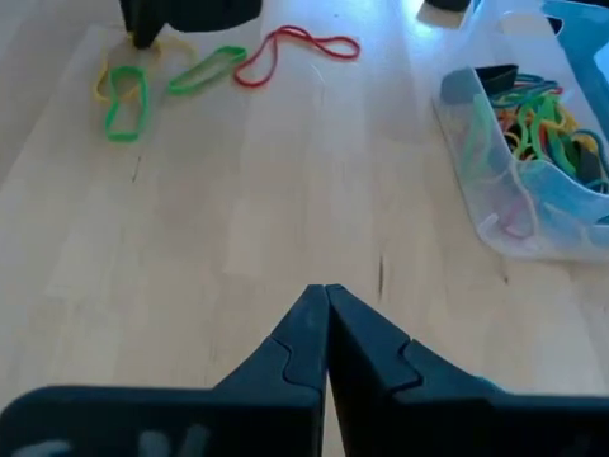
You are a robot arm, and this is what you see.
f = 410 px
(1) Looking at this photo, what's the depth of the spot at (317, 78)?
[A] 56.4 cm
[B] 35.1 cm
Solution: B
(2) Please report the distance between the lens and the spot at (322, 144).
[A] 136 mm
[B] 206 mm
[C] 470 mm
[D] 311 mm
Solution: D
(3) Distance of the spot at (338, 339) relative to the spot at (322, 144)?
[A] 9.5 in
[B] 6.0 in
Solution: A
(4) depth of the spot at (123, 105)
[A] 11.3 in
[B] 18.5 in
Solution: A
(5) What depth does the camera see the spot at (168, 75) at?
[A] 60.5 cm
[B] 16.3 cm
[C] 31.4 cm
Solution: C
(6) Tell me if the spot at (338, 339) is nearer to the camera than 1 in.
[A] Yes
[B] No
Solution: B
